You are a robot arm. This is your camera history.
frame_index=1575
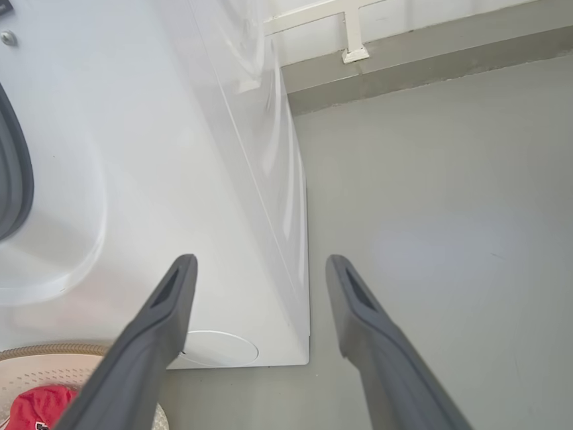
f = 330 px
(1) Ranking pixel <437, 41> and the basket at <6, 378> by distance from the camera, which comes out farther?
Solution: Pixel <437, 41>.
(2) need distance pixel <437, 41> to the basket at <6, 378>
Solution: Approximately 1.007 meters.
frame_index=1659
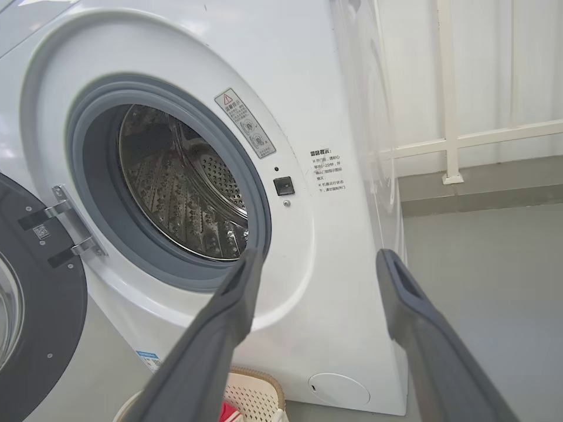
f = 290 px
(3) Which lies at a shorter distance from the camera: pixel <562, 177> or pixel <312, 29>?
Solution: Pixel <312, 29> is closest.
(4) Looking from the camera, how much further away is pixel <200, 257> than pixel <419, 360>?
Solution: 0.456 meters behind.
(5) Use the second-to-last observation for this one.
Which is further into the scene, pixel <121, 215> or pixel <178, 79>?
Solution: It's pixel <121, 215>.
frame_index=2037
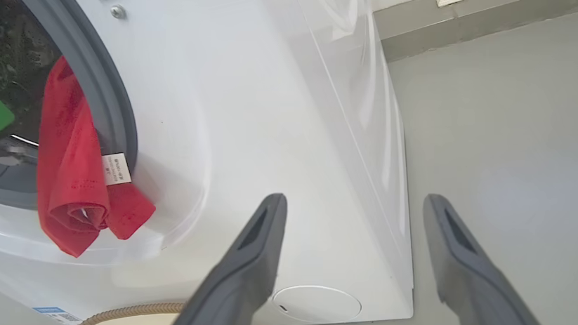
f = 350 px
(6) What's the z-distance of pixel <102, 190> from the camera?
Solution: It's about 0.276 meters away.
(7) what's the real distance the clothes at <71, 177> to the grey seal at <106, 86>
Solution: About 0.074 meters apart.
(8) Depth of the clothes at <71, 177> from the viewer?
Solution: I'd say 0.268 meters.
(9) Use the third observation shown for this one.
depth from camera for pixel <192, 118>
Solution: 0.238 meters or so.
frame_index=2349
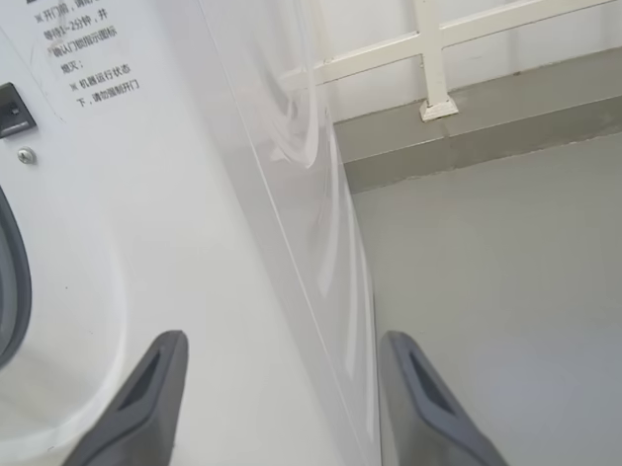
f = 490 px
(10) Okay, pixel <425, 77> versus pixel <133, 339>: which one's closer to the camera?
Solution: Pixel <133, 339> is closer.
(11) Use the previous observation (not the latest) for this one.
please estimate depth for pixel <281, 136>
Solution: I'd estimate 0.221 meters.
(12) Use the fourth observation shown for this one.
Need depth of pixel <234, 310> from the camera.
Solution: Pixel <234, 310> sits about 0.230 meters away.
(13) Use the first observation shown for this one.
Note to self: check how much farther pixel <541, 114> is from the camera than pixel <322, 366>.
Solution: About 0.218 meters further away.
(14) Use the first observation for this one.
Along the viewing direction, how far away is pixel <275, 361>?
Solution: That's 0.381 meters.
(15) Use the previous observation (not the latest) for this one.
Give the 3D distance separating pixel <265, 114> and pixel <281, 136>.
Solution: Around 0.018 meters, point to point.
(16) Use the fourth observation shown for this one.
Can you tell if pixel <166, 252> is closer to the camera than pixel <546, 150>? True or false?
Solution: True.
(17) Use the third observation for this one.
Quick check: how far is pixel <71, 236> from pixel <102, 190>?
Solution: It comes to 0.052 meters.
